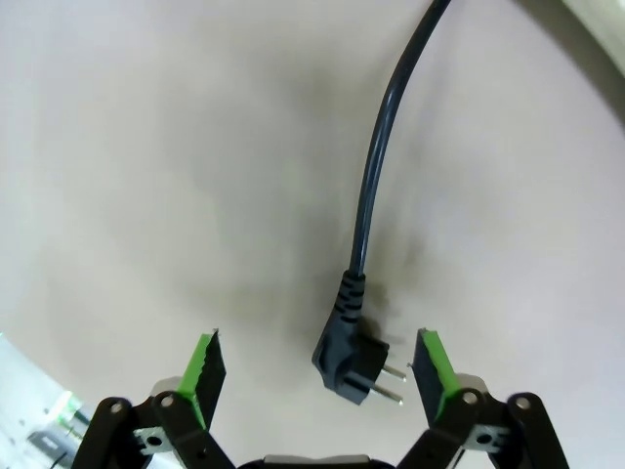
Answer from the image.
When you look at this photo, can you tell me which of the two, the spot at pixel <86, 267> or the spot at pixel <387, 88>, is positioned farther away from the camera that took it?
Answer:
The spot at pixel <86, 267>
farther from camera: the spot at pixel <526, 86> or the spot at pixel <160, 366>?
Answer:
The spot at pixel <160, 366>
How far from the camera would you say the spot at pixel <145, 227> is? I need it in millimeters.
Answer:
About 174 millimeters
